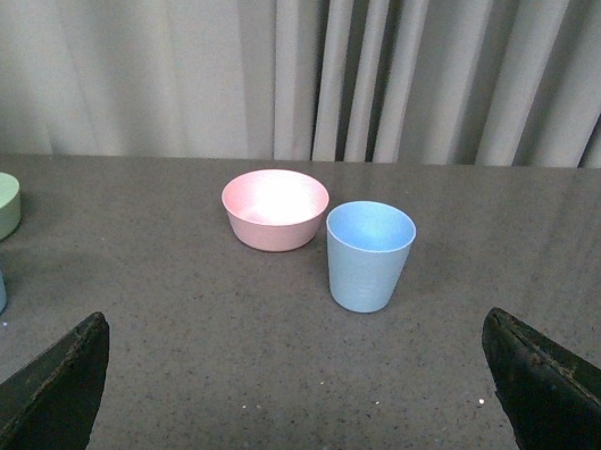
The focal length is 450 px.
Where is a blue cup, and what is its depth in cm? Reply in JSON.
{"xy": [372, 235], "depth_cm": 43.6}
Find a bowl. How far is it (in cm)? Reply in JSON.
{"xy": [275, 207], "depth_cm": 56.0}
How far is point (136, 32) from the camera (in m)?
0.620
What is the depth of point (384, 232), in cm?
42.5
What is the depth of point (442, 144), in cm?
67.8
